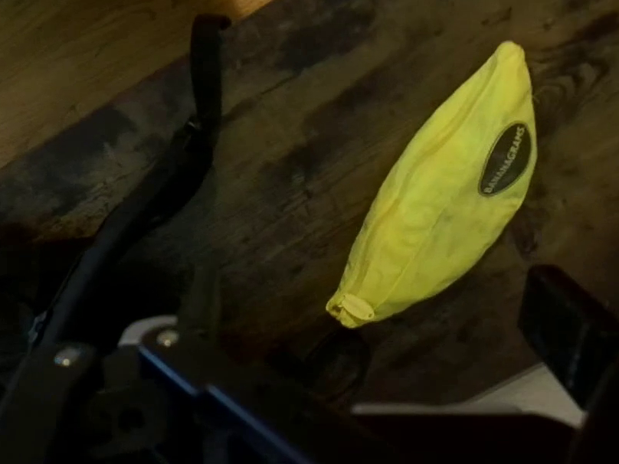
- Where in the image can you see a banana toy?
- <440, 200>
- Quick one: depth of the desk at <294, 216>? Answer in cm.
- Its depth is about 42.2 cm.
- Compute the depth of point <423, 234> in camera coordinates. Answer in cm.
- Approximately 37.8 cm.
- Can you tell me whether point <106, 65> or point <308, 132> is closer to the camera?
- Point <308, 132> is the nearer one.
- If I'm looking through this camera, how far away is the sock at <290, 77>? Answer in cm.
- The camera can't see the sock from here.
